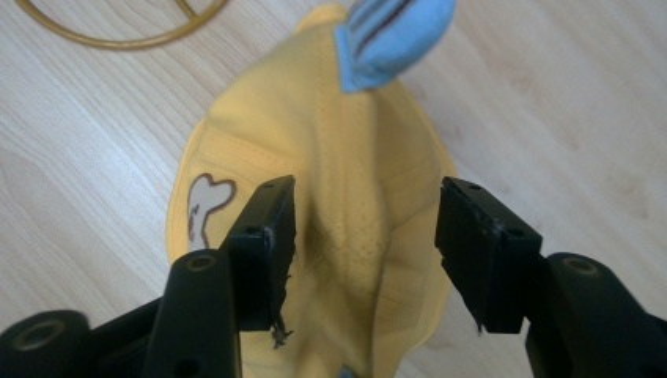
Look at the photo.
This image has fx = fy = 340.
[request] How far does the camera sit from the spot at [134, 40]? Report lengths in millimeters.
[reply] ~217 mm
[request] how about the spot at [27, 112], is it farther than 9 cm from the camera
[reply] yes
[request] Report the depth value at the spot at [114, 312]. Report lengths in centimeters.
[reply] ~20.8 cm
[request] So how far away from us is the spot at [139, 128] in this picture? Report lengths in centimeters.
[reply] ~21.5 cm
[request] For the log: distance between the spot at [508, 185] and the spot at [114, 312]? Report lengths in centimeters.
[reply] ~26.7 cm
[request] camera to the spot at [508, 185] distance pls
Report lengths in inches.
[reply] ~9.1 in
